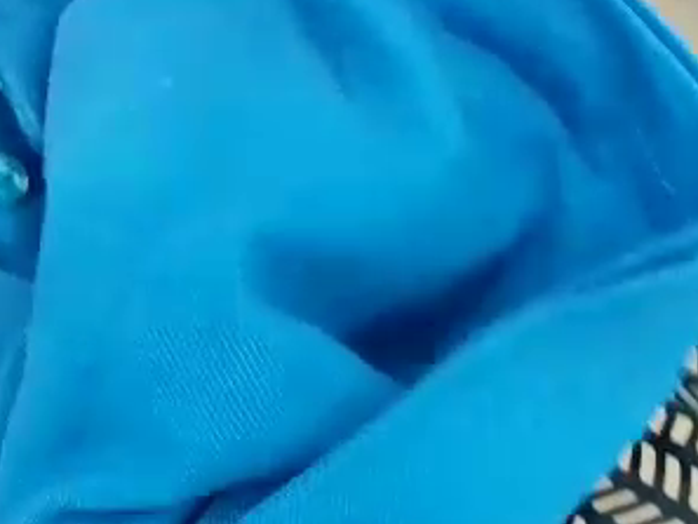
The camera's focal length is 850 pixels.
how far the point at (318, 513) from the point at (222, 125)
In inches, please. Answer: 2.5 in
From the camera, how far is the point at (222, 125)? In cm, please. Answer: 13.7 cm
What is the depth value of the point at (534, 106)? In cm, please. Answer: 14.5 cm
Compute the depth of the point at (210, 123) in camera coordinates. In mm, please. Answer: 137 mm
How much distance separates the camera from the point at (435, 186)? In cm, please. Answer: 14.1 cm
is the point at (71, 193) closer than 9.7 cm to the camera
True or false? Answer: false
